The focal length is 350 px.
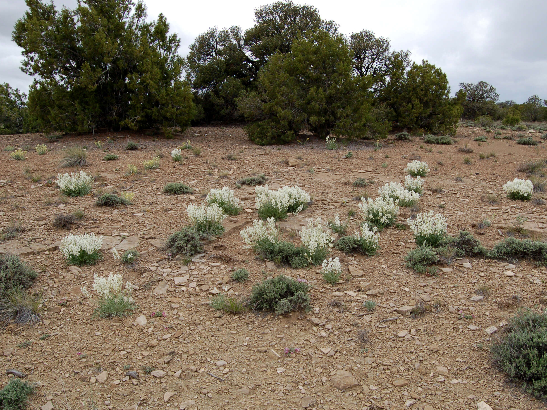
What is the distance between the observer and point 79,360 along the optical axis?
3335mm

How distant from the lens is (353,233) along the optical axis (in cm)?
563

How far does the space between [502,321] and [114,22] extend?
15.9m

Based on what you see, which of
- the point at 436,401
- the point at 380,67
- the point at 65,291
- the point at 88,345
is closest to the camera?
the point at 436,401

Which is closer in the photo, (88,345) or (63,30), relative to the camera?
(88,345)

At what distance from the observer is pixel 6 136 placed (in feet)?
50.3

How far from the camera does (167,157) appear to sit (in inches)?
441

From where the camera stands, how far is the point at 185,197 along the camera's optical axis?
7530 millimetres

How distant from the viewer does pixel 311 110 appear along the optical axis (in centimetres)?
1380

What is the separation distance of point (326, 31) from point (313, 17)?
13.0 feet

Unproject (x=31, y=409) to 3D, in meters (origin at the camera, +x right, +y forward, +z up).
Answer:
(-1.91, 2.87, -1.62)

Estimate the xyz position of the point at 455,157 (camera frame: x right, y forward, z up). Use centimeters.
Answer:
(612, 1165, 161)

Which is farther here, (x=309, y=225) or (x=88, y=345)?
(x=309, y=225)

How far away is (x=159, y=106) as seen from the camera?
48.3ft

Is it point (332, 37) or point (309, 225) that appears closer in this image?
point (309, 225)

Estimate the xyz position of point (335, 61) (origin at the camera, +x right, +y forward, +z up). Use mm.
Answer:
(2452, 13831, 5660)

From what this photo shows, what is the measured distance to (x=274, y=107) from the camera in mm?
13686

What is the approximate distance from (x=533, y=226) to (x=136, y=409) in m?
6.10

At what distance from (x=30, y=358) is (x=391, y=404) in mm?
3267

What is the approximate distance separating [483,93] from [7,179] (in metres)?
35.6

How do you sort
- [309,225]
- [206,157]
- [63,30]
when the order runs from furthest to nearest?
[63,30], [206,157], [309,225]

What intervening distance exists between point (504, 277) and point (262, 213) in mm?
3734

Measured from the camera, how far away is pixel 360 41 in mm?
20712
